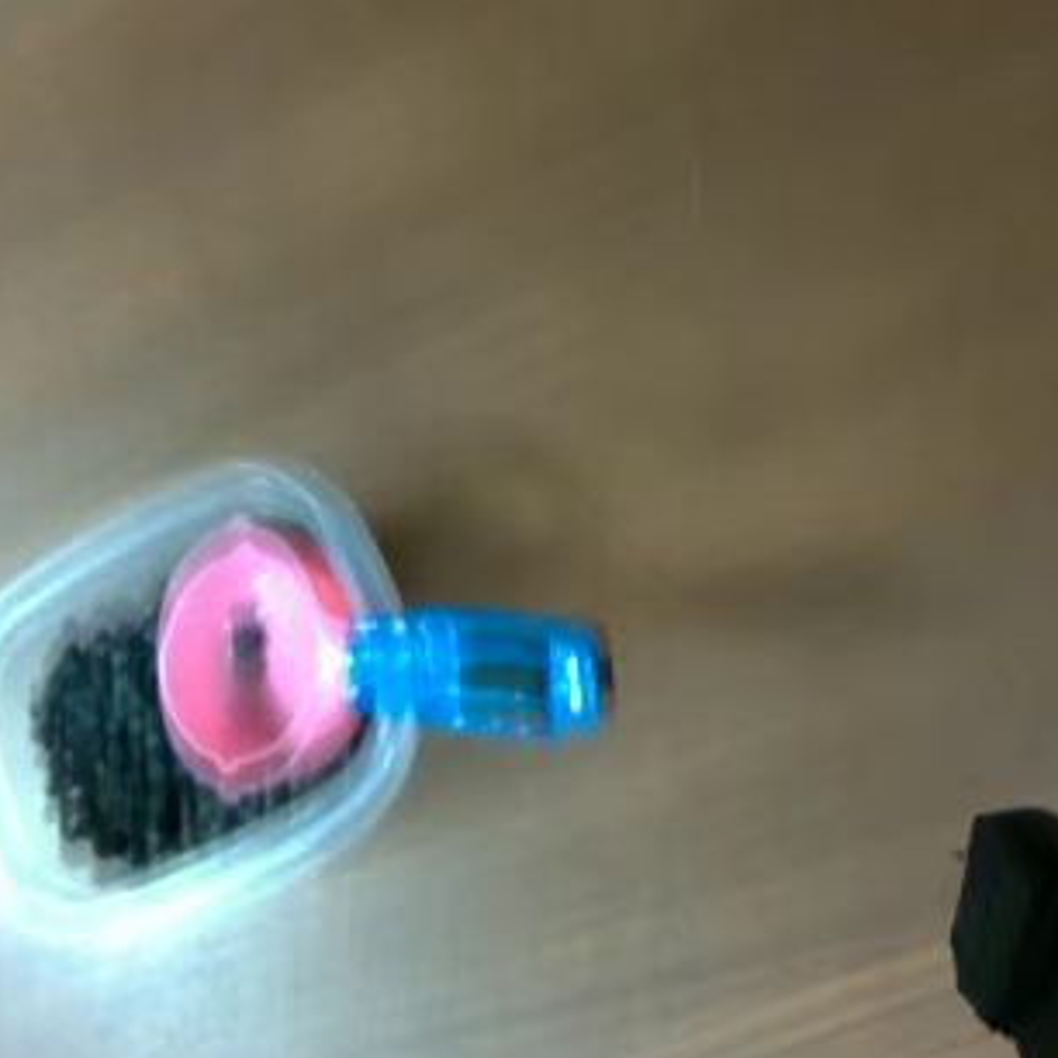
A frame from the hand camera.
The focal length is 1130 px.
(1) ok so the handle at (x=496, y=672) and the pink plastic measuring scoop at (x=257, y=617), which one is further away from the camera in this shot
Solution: the pink plastic measuring scoop
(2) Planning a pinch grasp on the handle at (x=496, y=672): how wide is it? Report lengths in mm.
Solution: 35 millimetres
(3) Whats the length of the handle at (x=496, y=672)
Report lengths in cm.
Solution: 7.5 centimetres
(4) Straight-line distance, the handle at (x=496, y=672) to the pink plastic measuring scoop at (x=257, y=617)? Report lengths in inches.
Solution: 3.6 inches
